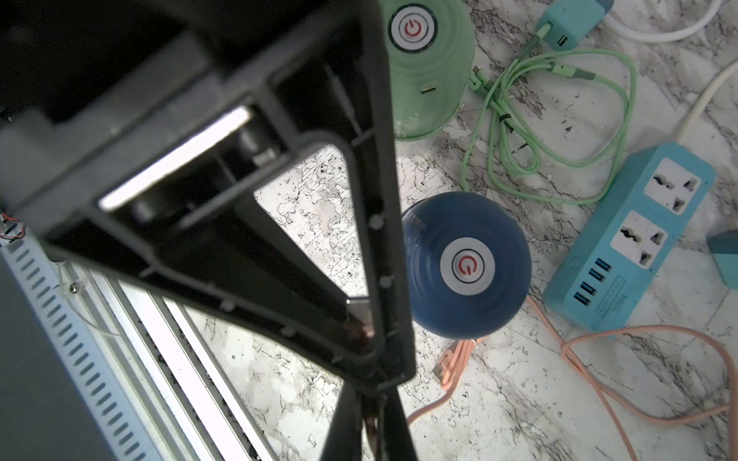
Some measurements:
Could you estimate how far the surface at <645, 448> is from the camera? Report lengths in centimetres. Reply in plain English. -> Maybe 24.9cm.
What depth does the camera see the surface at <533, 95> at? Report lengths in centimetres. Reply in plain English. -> 27.8cm.
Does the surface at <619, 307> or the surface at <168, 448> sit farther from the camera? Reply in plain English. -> The surface at <168, 448> is the more distant one.
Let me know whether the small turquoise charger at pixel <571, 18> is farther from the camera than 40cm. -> No.
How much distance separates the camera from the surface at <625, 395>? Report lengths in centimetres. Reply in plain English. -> Looks like 25.3cm.
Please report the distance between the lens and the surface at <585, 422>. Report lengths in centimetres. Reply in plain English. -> Depth: 25.3cm.
